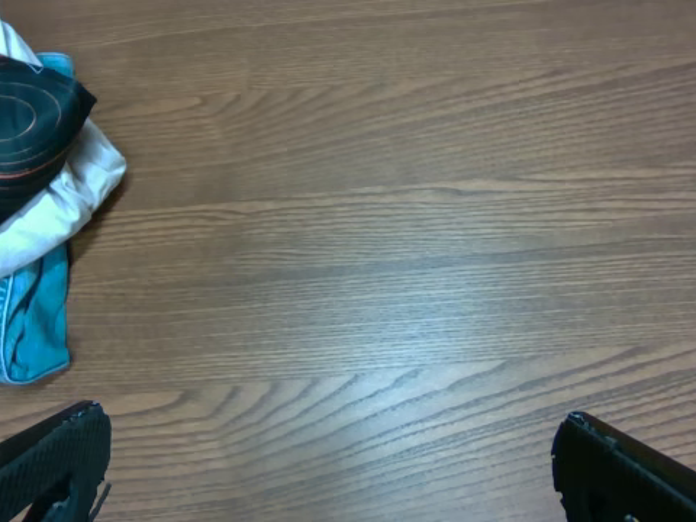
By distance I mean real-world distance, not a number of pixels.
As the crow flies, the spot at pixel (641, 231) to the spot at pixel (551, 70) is 7.3 inches.
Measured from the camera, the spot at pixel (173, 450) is 13.5 inches away.
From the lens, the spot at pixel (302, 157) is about 17.2 inches away.
